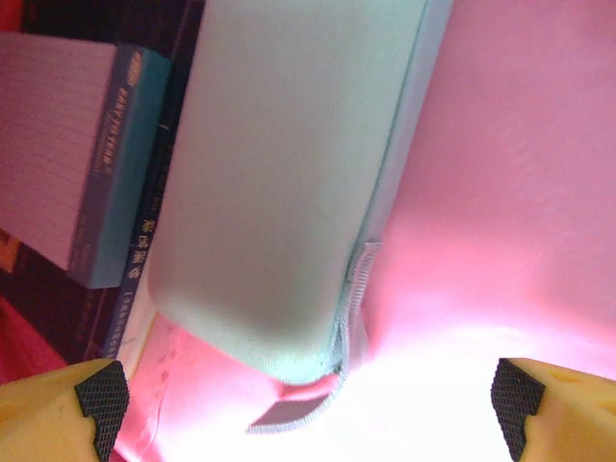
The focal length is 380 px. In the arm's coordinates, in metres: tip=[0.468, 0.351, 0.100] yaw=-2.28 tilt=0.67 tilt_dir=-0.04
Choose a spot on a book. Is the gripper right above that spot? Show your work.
Book: pixel (82, 101)
Where the gripper would land: (347, 353)
Offset right in the picture ~ -0.108 m
Offset up in the picture ~ 0.095 m
Picture right, in the arm's axes = (cos(yaw), sin(yaw)) = (cos(-2.28), sin(-2.28)) = (-0.651, -0.759)
Picture up, in the arm's axes = (-sin(yaw), cos(yaw)) = (0.759, -0.651)
Move = offset right * picture right + offset up * picture up = -0.108 * (-0.651, -0.759) + 0.095 * (0.759, -0.651) = (0.142, 0.020) m
New position = tip + move = (0.468, 0.351) + (0.142, 0.020) = (0.610, 0.371) m
Length of the move = sqrt(0.142**2 + 0.020**2) = 0.143 m
Lined up (within 0.02 m)? 0.143 >= 0.02, so no
